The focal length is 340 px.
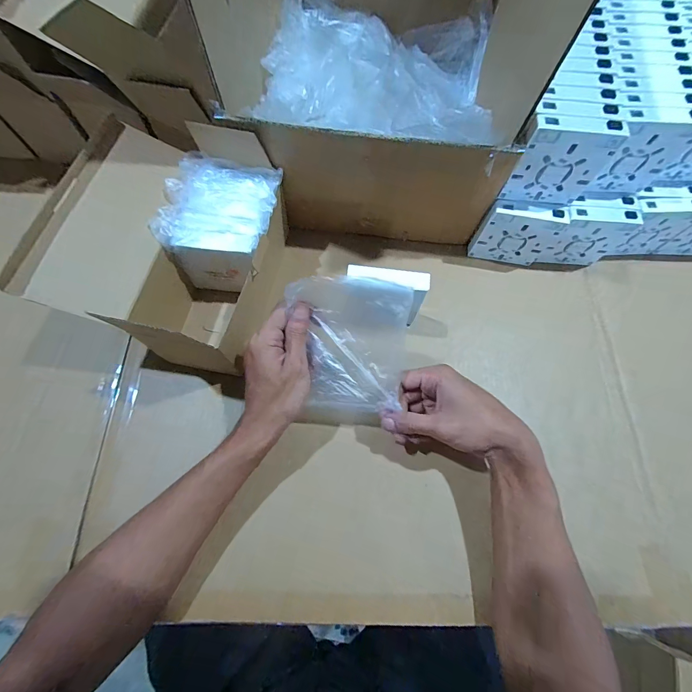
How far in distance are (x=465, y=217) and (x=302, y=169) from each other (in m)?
0.199

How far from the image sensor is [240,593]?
1.049 feet

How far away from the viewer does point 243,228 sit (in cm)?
35.9

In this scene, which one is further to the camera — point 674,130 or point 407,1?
point 407,1

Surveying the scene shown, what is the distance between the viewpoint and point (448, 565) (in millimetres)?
336

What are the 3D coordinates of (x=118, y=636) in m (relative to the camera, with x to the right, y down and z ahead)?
(-0.182, 0.233, 0.272)

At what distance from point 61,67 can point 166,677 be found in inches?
28.12

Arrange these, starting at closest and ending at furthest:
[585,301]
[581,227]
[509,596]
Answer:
[509,596], [581,227], [585,301]

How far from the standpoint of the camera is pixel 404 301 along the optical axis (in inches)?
11.96

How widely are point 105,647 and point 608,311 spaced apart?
2.092 feet

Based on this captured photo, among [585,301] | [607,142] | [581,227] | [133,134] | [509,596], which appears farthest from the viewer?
[585,301]

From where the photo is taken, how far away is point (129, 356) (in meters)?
0.400

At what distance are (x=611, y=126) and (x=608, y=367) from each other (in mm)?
266

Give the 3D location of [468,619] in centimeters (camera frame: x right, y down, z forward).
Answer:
(11.5, 25.7, 31.8)

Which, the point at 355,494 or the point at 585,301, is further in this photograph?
the point at 585,301

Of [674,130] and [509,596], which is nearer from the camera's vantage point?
[509,596]

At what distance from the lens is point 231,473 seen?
0.997 feet

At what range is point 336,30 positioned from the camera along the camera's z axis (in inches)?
17.05

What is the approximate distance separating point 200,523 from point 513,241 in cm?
46.6

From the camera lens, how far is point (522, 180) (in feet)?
1.214

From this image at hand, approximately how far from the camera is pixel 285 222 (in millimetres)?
435

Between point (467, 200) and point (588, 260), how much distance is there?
0.685 feet

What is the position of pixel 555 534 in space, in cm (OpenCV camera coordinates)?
(17.7, 15.9, 28.6)
